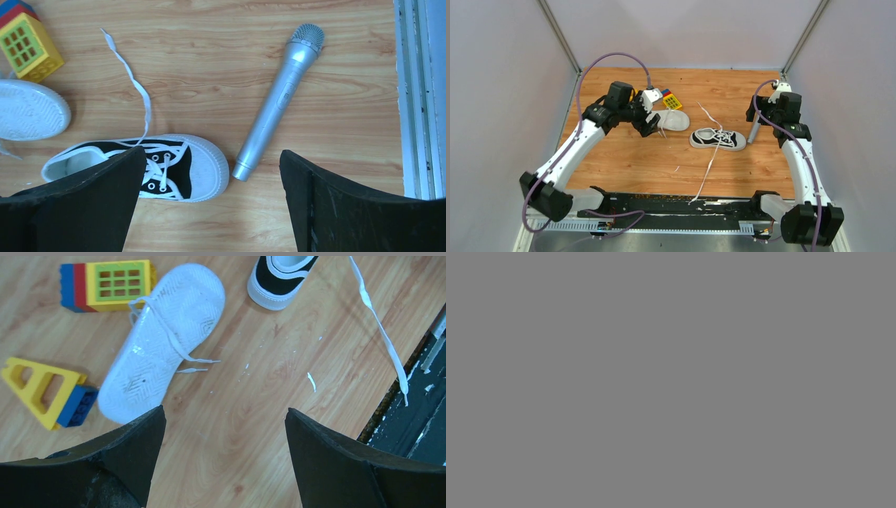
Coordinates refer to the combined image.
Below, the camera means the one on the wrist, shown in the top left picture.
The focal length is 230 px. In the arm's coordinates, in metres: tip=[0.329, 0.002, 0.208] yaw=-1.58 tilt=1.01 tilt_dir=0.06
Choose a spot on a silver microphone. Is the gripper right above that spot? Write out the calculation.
Silver microphone: at (277, 105)
Going straight down, the gripper lands at: (232, 152)
Error right in the image ≈ 0.063 m
Error up in the image ≈ 0.064 m
Image right, in the arm's axes = (cos(yaw), sin(yaw)) = (cos(-1.58), sin(-1.58)) = (-0.009, -1.000)
Image up, in the arm's axes = (-sin(yaw), cos(yaw)) = (1.000, -0.009)
Move = error right · image right + error up · image up = 0.063 · (-0.009, -1.000) + 0.064 · (1.000, -0.009) = (0.063, -0.064) m
New position = tip + move = (0.329, 0.002) + (0.063, -0.064) = (0.392, -0.062) m
Length of the move = √(0.063² + (-0.064)²) = 0.090 m
Lined up (within 0.02 m)? 0.090 ≥ 0.02, so no
